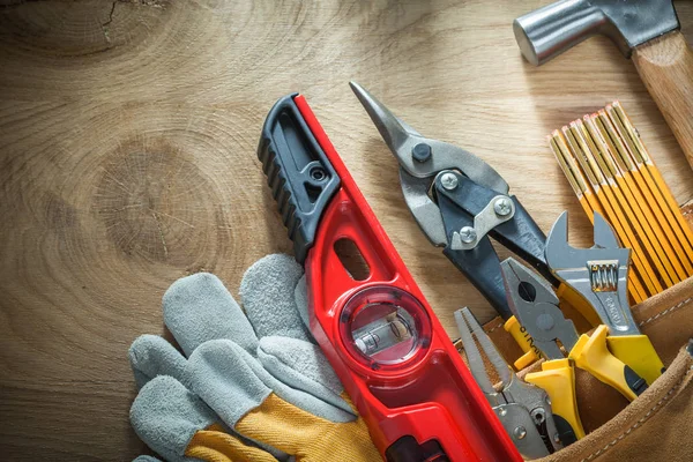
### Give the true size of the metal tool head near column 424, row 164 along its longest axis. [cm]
10.7 cm

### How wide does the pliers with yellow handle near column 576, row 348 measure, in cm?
4.7 cm

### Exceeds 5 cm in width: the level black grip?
no

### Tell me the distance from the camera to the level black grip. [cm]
72.9 cm

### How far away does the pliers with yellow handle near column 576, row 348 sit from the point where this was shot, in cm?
69.6 cm

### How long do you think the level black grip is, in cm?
9.1 cm

